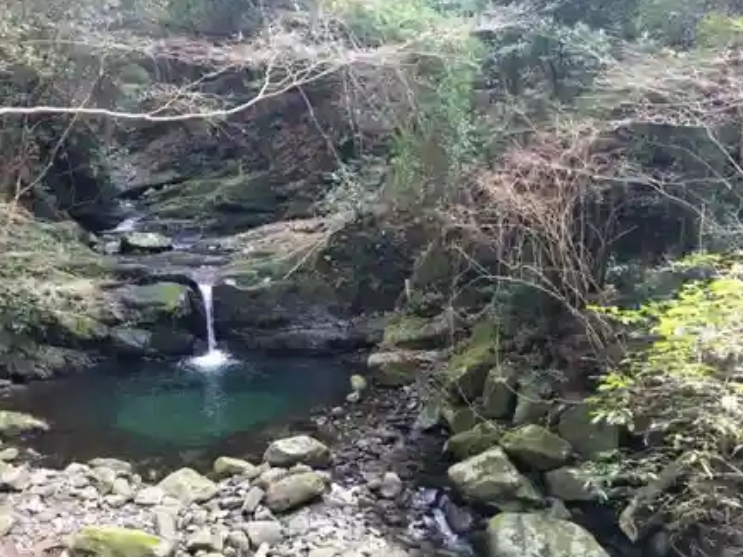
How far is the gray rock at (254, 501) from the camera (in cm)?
651.2
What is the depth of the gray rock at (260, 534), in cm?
601.2
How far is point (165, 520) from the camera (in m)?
5.980
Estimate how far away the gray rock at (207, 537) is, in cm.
577.7
